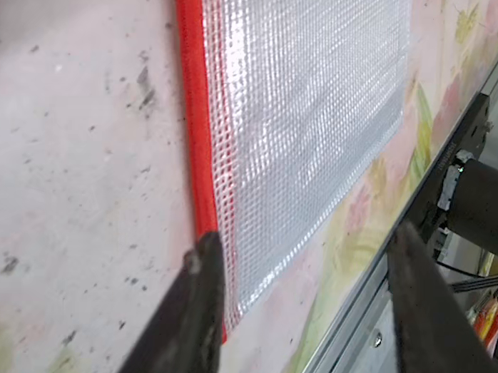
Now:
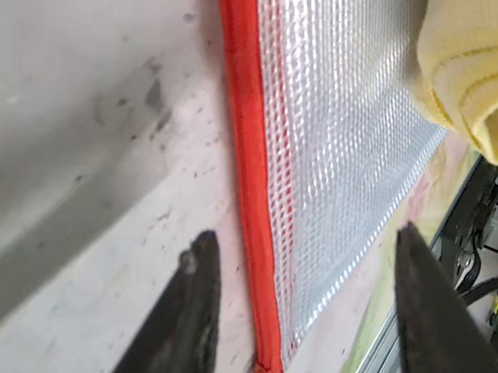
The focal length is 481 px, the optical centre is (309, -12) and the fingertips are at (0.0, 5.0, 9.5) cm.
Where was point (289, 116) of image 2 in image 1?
[229, 106]
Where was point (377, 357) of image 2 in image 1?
[330, 353]
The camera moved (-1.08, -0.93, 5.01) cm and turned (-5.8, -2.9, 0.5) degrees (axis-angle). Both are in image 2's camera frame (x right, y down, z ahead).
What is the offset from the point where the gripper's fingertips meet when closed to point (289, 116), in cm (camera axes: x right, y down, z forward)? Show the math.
In image 1: (229, 106)
Lens distortion: small
Without the rotation = (229, 106) rotated by (5.8, 2.9, -0.5) degrees = (256, 55)
Disparity in y = 55 - 116 = -61 px
Pixels from centre = 55 - (-12) = 67 px
Depth = (focal length · move down - pixels from centre · move ahead) / disparity = (481 · (-0.93) - 67 · 5.01) / (-61) = (-447.33 - 335.67) / (-61) = -783 / (-61) = 12.8 cm
Right of the camera ≈ -0.5 cm
Down from the camera ≈ 3.2 cm
From the fingertips = (right, down, depth) - fingertips = (-0.5, 3.2, 12.8) - (0.0, 5.0, 9.5) = (-0.5, -1.8, 3.3) cm
Between the fingers? no
